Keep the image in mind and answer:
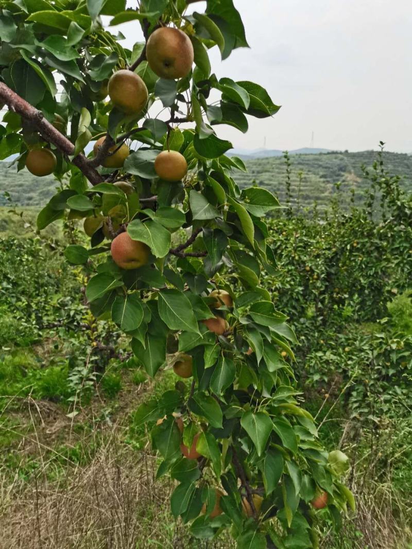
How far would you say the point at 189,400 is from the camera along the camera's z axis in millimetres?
1207

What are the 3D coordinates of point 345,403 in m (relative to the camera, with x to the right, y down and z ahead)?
(1.21, 1.12, 3.67)

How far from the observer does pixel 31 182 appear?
16.7 metres

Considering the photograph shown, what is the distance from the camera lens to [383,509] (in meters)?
2.45

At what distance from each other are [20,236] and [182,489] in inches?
310

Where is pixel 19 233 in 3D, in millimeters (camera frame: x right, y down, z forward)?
(-4291, -950, 9734)

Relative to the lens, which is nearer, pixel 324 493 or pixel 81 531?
pixel 324 493

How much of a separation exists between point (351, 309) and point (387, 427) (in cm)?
111

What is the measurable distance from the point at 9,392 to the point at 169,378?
1.47 metres

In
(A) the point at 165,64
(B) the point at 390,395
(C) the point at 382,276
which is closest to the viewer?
(A) the point at 165,64

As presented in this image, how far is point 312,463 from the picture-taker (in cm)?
141

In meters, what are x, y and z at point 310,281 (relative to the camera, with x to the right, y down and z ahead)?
(0.91, 0.06, 3.68)

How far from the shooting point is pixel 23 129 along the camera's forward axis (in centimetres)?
104

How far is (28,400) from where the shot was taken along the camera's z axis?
2.28 metres

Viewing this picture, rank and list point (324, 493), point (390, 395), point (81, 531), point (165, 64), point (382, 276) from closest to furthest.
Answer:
point (165, 64) → point (324, 493) → point (81, 531) → point (390, 395) → point (382, 276)

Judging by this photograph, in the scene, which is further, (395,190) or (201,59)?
(395,190)

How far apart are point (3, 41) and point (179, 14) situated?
39 centimetres

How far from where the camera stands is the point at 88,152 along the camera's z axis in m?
1.27

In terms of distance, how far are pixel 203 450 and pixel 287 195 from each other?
3.62 m

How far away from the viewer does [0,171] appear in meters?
9.53

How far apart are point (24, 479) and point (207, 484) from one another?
1964 millimetres

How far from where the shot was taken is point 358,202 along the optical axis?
18.5 meters

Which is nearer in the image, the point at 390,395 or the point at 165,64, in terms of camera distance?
the point at 165,64
